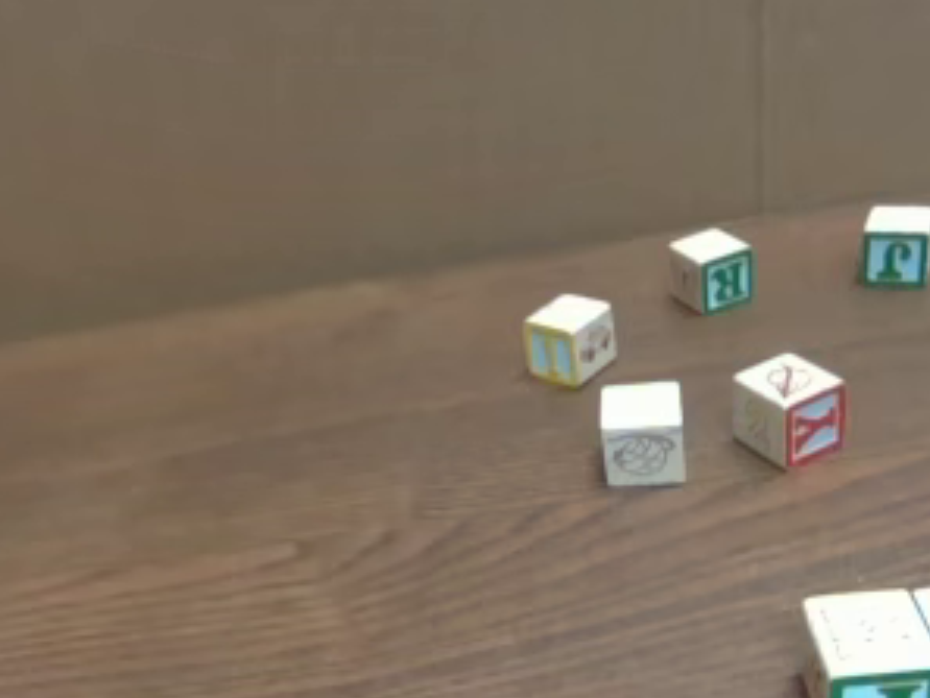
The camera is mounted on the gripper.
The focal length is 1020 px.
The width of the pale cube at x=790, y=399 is 0.041 metres.
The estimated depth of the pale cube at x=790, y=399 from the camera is 0.378 metres.
